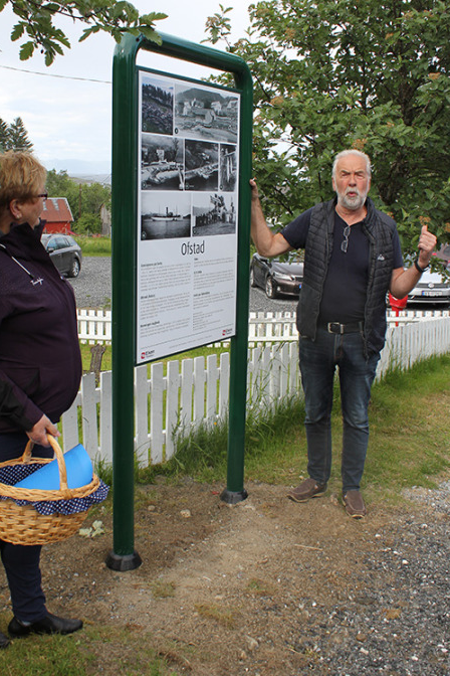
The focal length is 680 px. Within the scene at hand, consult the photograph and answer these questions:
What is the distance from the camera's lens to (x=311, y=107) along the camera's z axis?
5.12 m

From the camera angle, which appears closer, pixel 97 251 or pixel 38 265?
pixel 38 265

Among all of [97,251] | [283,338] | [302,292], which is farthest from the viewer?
[97,251]

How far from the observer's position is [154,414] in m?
4.63

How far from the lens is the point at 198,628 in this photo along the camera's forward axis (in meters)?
2.90

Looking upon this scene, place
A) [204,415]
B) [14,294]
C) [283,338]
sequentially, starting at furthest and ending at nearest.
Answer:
[283,338] > [204,415] > [14,294]

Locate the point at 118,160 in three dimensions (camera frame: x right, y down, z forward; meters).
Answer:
(-0.49, -0.81, 3.06)

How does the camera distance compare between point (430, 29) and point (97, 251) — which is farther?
point (97, 251)

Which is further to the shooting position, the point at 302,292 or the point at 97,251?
the point at 97,251

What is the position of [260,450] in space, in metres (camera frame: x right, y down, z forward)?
(0.26, 0.83, 5.12)

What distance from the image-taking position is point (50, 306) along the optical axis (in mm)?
2413

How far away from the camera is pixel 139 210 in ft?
10.4

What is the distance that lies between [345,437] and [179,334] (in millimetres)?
1289

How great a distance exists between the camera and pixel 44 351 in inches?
95.6

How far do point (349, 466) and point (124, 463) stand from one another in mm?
1516

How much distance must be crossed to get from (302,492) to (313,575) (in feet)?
2.78

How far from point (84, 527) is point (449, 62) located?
4404 millimetres

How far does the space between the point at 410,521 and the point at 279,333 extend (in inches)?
237

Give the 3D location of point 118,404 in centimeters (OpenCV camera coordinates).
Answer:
(-52, 32, 330)

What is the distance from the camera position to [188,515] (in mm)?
3992

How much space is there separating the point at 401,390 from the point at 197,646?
474cm

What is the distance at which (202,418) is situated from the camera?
504 cm

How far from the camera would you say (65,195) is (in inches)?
2698
